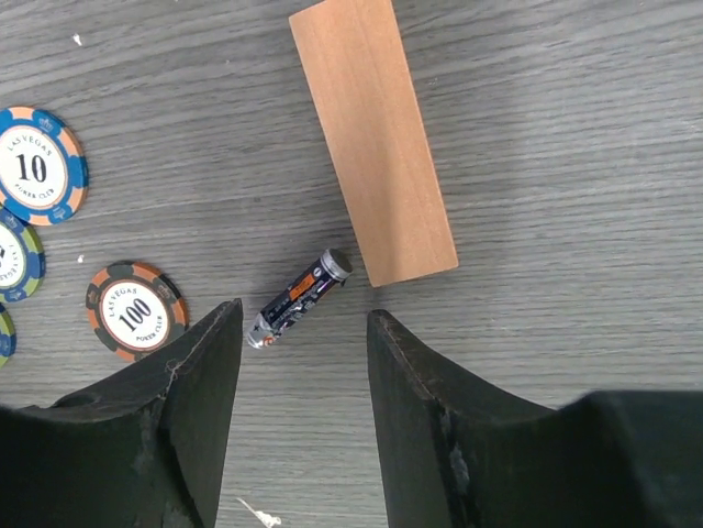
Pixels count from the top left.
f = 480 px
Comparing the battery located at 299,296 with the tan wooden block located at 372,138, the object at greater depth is the battery.
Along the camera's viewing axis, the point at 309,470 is 0.181 m out.
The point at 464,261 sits 0.146 m from the camera.
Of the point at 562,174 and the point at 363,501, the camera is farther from the point at 363,501.
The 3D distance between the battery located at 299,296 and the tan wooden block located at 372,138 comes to 0.053 m.
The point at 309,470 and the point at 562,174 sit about 0.135 m from each other.
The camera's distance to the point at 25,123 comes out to 0.147 m.
